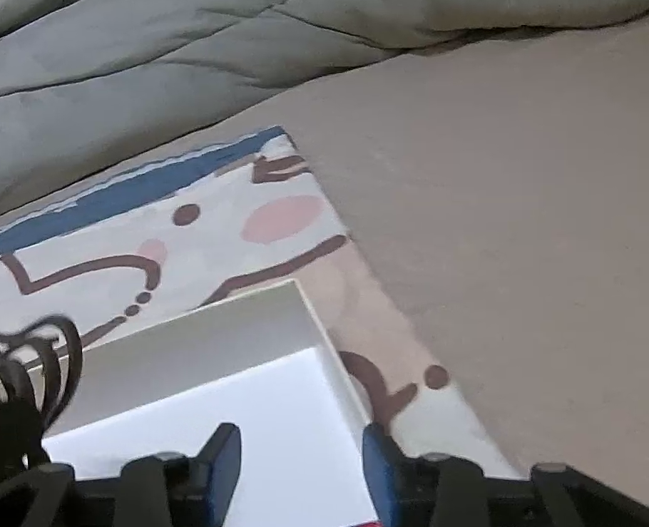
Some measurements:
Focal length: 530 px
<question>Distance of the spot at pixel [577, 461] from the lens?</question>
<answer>About 9.1 inches</answer>
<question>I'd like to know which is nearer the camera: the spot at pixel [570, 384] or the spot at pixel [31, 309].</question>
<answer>The spot at pixel [570, 384]</answer>
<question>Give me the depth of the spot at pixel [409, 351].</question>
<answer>About 10.3 inches</answer>
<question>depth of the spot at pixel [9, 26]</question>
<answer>About 28.2 inches</answer>
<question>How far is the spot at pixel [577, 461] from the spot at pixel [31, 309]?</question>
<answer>About 15.5 inches</answer>
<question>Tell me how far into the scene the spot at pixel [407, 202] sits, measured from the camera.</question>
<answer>About 16.6 inches</answer>
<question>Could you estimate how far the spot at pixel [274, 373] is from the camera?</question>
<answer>About 11.5 inches</answer>
